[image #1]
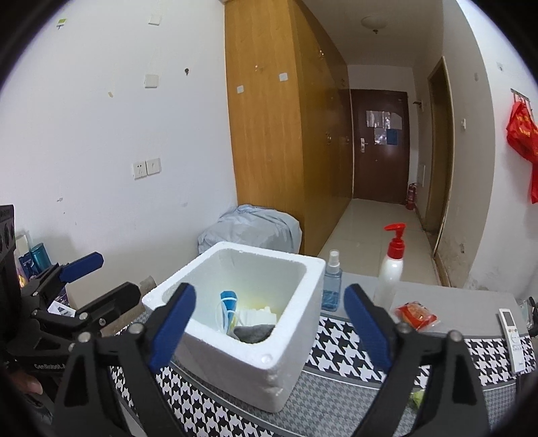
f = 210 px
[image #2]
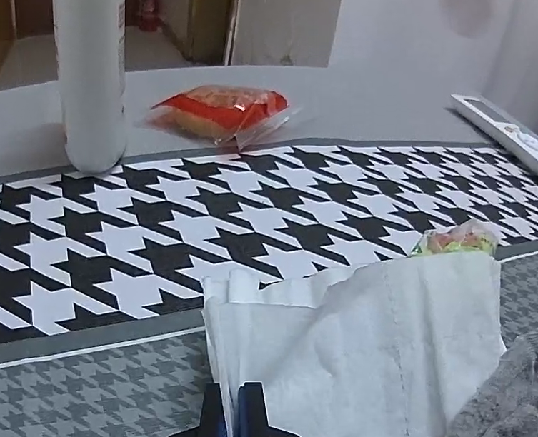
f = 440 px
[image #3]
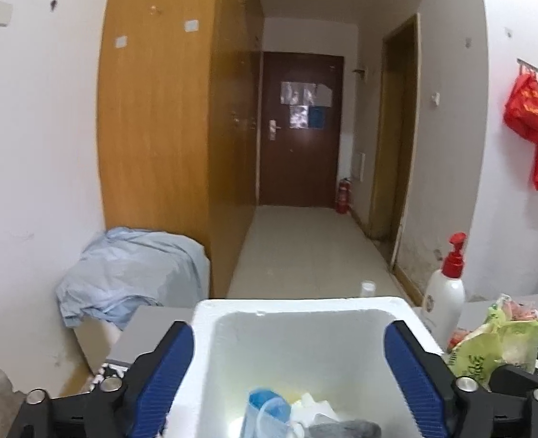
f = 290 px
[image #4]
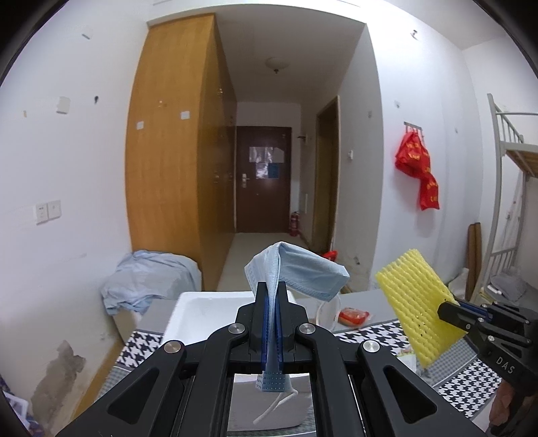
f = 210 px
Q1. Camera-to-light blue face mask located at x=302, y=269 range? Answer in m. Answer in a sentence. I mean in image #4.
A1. In camera coordinates, the light blue face mask located at x=302, y=269 has a depth of 0.15 meters.

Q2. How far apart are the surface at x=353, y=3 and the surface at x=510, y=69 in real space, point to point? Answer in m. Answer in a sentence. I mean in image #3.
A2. The estimated distance from the surface at x=510, y=69 to the surface at x=353, y=3 is 2.32 meters.

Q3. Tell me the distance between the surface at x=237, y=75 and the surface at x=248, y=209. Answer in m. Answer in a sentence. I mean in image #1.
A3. The 3D distance between the surface at x=237, y=75 and the surface at x=248, y=209 comes to 1.08 meters.

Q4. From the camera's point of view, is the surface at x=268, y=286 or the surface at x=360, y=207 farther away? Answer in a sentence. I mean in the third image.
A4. Checking the surface at x=360, y=207 against the surface at x=268, y=286, the farther from the camera turns out to be the surface at x=360, y=207.

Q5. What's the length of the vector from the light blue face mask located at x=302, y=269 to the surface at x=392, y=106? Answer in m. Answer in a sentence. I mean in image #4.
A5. Measured in 3D, the distance from the light blue face mask located at x=302, y=269 to the surface at x=392, y=106 is 1.62 meters.

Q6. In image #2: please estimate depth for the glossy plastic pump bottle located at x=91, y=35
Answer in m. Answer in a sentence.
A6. From the lens, the glossy plastic pump bottle located at x=91, y=35 is about 0.19 meters away.

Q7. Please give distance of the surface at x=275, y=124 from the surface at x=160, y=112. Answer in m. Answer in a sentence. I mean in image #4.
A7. A string stretched from the surface at x=275, y=124 to the surface at x=160, y=112 would measure 2.82 meters.

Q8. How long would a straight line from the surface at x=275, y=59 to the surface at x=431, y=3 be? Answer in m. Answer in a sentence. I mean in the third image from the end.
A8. From the surface at x=275, y=59 to the surface at x=431, y=3 it is 0.63 meters.

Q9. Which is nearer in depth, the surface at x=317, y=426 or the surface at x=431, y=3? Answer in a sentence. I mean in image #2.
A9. Of the surface at x=317, y=426 and the surface at x=431, y=3, the lower depth value goes to the surface at x=317, y=426.

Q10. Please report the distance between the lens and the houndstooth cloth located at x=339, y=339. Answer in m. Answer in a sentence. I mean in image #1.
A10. The image puts the houndstooth cloth located at x=339, y=339 at a depth of 0.31 meters.

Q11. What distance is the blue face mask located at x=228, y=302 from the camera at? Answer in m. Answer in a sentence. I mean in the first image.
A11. The range from the camera to the blue face mask located at x=228, y=302 is 0.28 meters.

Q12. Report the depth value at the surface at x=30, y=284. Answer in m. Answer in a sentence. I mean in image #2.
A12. The estimated depth of the surface at x=30, y=284 from the camera is 0.17 meters.

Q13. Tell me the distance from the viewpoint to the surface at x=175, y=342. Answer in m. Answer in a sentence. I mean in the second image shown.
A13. The surface at x=175, y=342 lies at roughly 0.16 meters from the camera.

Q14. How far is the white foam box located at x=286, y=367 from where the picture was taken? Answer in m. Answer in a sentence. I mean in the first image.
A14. The camera depth at the white foam box located at x=286, y=367 is 0.17 meters.

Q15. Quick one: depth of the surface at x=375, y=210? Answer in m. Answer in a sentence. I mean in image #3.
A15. In camera coordinates, the surface at x=375, y=210 has a depth of 2.76 meters.

